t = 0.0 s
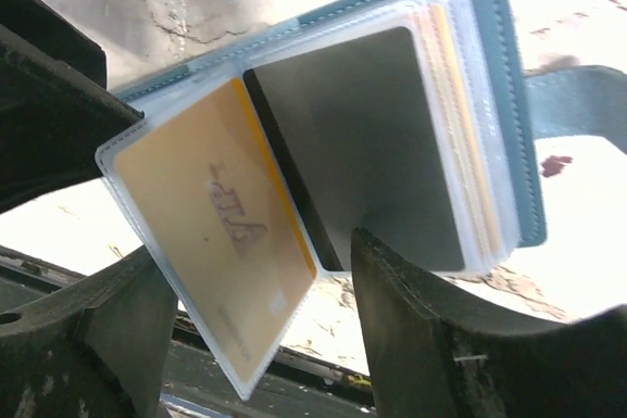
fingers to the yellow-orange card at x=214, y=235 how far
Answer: approx. 1.1 in
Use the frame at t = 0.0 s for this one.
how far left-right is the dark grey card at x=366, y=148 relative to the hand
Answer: 1.3 in to the right
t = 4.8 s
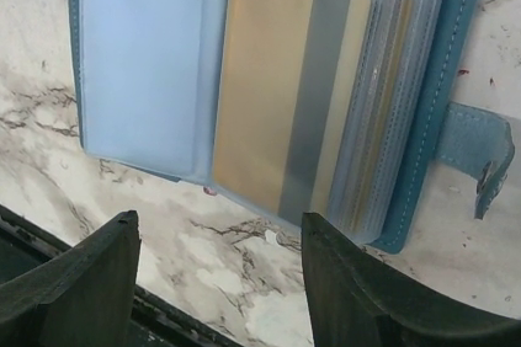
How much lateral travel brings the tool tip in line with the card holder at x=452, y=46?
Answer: 2.9 in to the right
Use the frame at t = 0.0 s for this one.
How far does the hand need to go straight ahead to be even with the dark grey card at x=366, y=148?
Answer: approx. 0.5 in
